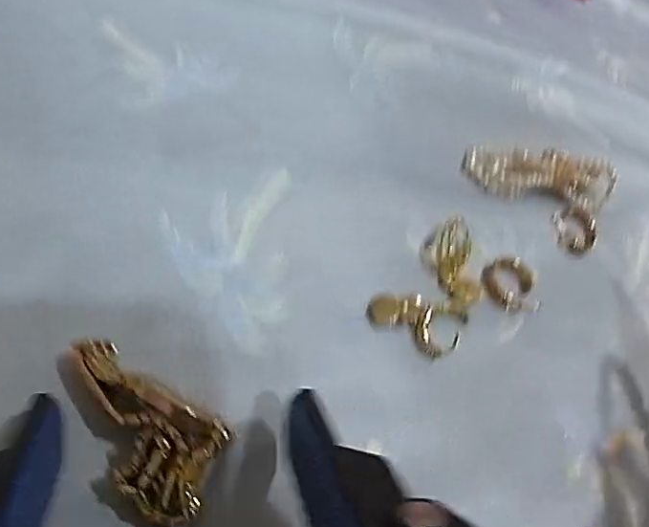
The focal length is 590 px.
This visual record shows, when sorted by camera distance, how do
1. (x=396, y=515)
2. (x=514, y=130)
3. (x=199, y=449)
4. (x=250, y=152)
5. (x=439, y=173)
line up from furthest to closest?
(x=514, y=130) > (x=439, y=173) > (x=250, y=152) > (x=199, y=449) > (x=396, y=515)

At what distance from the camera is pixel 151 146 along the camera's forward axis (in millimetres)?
166

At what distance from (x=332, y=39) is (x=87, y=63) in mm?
95

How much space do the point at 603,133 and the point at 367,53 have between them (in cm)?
12.3

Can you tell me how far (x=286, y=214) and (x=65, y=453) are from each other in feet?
0.294

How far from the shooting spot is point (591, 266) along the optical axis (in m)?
0.204

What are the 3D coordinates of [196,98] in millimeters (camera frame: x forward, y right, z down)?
(182, -40, -54)

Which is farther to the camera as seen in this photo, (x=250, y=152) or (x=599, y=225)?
(x=599, y=225)

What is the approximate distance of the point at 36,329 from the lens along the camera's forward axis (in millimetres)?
128

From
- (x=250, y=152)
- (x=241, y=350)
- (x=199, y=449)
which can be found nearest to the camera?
(x=199, y=449)

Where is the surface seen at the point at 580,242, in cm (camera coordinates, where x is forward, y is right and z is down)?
(20.7, 9.8, -0.7)

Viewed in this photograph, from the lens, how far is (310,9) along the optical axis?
22.4 cm

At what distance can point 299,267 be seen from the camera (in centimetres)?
16.2

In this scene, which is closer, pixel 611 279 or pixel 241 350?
pixel 241 350

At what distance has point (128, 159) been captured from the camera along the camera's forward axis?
162 millimetres

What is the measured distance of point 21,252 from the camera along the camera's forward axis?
13.7 centimetres

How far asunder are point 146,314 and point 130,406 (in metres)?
0.025

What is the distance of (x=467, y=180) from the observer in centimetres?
20.2

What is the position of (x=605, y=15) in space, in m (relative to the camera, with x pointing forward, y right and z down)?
(0.338, 0.198, -0.157)

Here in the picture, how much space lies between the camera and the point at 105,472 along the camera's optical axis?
4.66 inches

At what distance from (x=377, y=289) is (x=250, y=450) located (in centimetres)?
5.9

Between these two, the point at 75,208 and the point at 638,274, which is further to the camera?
the point at 638,274

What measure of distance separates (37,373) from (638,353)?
0.195 m
